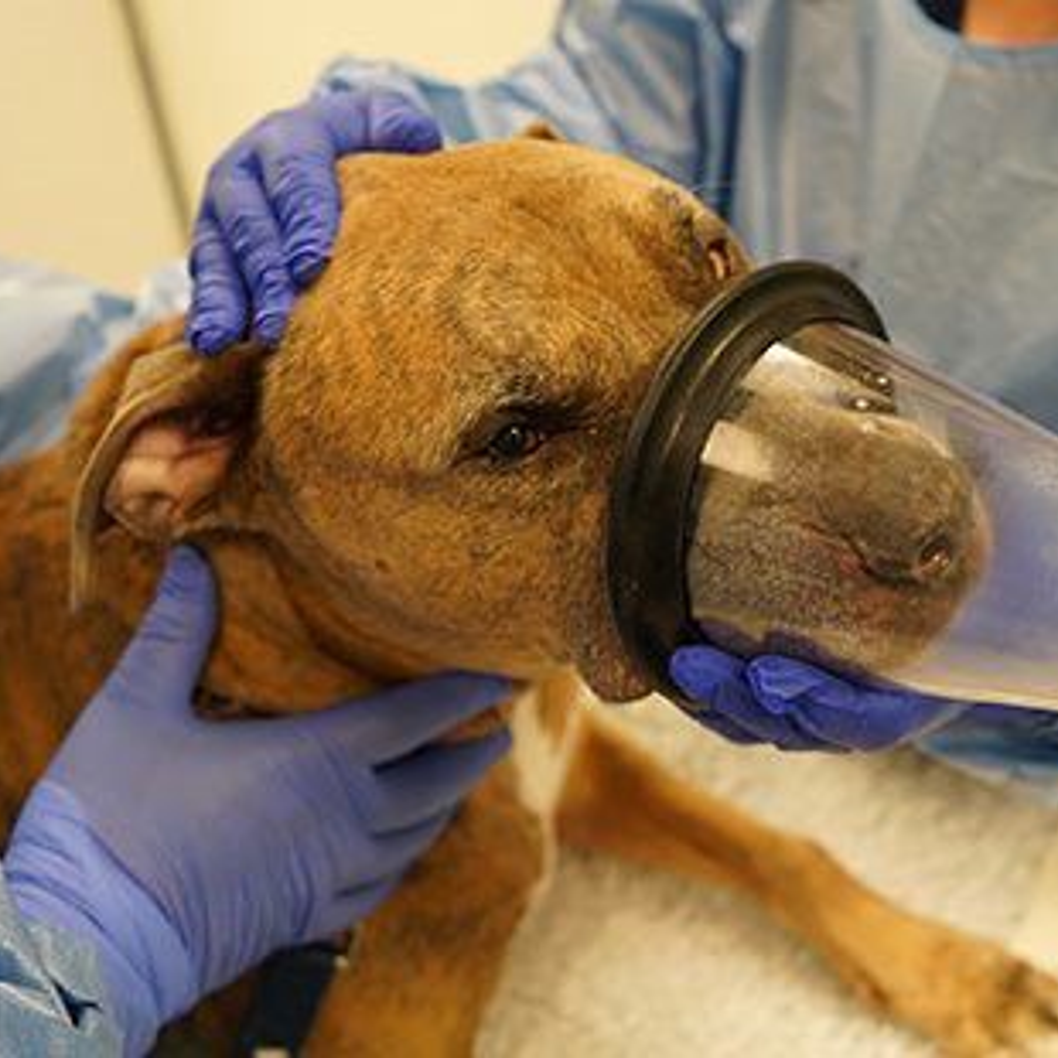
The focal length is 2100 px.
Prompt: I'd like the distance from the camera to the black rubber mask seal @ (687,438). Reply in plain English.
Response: Close to 59.1 centimetres.

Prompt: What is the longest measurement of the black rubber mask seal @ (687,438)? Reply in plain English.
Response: Around 11.6 centimetres, longest side.

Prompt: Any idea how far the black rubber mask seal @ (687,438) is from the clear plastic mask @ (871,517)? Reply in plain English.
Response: My estimate is 5.6 centimetres.

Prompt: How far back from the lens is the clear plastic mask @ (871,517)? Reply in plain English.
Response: I'd estimate 57.9 centimetres.

